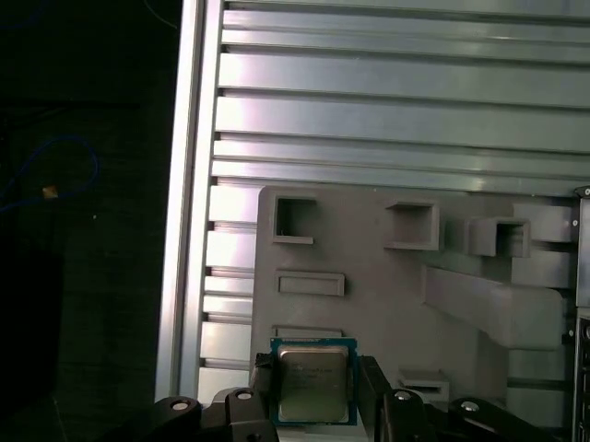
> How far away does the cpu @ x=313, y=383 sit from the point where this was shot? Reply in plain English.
Along the camera's viewing axis, the cpu @ x=313, y=383 is 145 millimetres out.
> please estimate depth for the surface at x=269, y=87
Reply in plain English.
Seen from the camera, the surface at x=269, y=87 lies at a depth of 323 millimetres.
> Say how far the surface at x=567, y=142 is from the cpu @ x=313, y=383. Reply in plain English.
Going straight from the surface at x=567, y=142 to the cpu @ x=313, y=383 covers 317 millimetres.
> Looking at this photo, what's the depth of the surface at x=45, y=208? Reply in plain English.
The surface at x=45, y=208 sits 1182 millimetres from the camera.
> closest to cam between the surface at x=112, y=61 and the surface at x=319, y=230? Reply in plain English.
Between the surface at x=112, y=61 and the surface at x=319, y=230, the lens is nearest to the surface at x=319, y=230.
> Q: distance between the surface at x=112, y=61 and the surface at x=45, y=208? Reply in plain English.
The segment joining the surface at x=112, y=61 and the surface at x=45, y=208 has a length of 536 millimetres.
